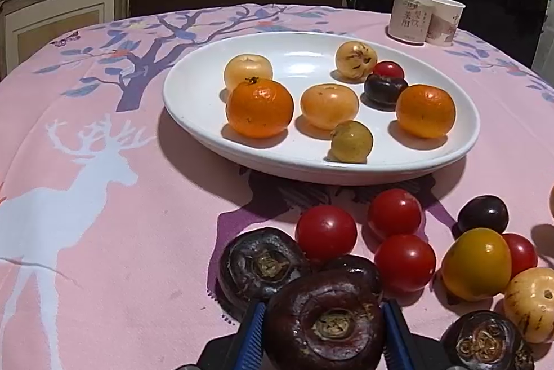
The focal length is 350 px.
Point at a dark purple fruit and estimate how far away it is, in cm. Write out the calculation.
Location: (259, 261)
Endpoints: (220, 288), (294, 241)
Span in the image = sqrt((294 - 220)^2 + (288 - 241)^2) = 88 px
Physical span ≈ 4.0 cm
Depth = focal length * physical span / span in the image = 350 * 4.0 / 88 = 15.9 cm
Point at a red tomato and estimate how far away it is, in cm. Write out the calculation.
Location: (406, 261)
Endpoints: (394, 235), (419, 290)
Span in the image = sqrt((419 - 394)^2 + (290 - 235)^2) = 60 px
Physical span ≈ 2.9 cm
Depth = focal length * physical span / span in the image = 350 * 2.9 / 60 = 16.9 cm
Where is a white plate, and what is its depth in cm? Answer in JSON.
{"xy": [300, 57], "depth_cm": 34.1}
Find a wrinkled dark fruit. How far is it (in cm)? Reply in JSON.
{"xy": [322, 322], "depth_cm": 11.1}
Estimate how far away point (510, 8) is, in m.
1.210
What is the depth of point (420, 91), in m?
0.236
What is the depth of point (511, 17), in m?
1.244
